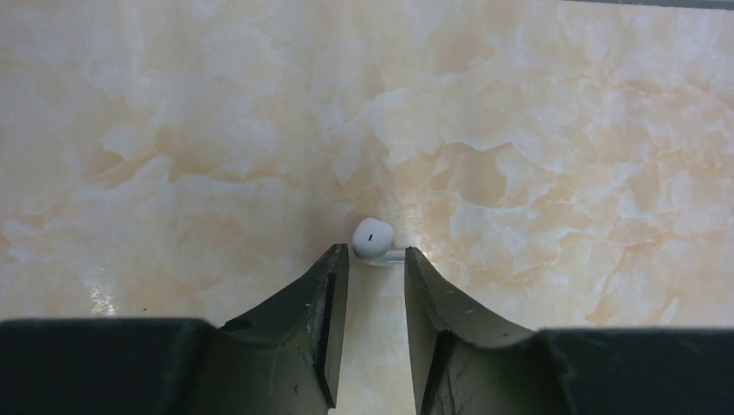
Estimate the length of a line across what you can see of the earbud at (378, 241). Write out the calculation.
Actual span ~ 1.9 cm
Opposite edges: (378, 220), (378, 264)
Apparent span = 264 - 220 = 44 px
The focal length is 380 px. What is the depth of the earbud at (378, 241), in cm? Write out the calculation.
Distance from the camera = focal length * actual span / apparent span = 380 * 1.9 / 44 = 16.4 cm
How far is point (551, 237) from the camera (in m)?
0.18
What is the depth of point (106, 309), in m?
0.13
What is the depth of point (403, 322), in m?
0.08
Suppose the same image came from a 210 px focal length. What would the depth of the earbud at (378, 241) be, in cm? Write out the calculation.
Distance from the camera = focal length * actual span / apparent span = 210 * 1.9 / 44 = 9.1 cm
